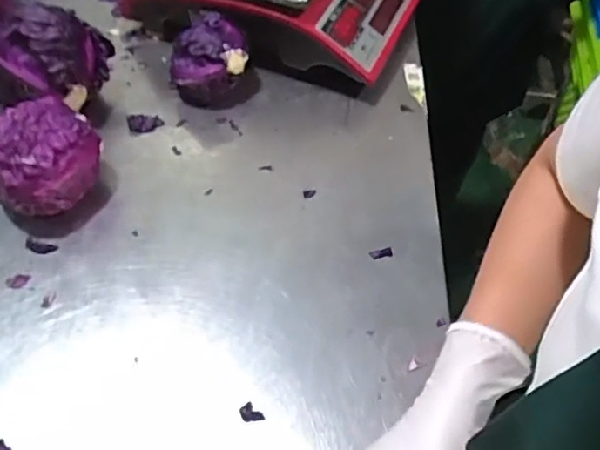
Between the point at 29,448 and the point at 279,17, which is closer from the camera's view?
the point at 29,448

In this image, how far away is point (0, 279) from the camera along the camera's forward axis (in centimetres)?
50.7

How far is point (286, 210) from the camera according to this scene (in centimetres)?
57.9

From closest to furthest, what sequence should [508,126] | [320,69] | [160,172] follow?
[160,172] → [320,69] → [508,126]

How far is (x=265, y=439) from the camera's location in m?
0.45

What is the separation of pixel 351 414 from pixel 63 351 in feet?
0.77

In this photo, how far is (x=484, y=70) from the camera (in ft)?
3.60

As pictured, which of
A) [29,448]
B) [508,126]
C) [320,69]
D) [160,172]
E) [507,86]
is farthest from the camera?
[508,126]

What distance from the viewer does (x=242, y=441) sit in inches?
17.44

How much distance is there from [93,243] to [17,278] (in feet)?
0.23

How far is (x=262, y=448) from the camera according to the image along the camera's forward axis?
442 millimetres

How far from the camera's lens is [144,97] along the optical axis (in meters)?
0.67

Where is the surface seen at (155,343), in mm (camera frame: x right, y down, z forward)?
(-117, 96, 481)

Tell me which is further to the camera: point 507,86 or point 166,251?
point 507,86

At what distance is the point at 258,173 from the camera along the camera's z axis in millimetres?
600

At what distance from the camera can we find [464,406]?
1.147 ft

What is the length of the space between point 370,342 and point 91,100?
37.5 centimetres

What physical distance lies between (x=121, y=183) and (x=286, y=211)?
0.16m

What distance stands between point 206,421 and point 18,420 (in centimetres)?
14.0

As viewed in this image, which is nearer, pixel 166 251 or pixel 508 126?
pixel 166 251

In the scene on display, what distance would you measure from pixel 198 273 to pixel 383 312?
16.6 cm

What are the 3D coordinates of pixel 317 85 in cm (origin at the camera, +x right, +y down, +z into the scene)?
(2.0, -15.9, 67.9)

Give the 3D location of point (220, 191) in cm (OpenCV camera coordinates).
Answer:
(-7.8, -3.2, 58.4)
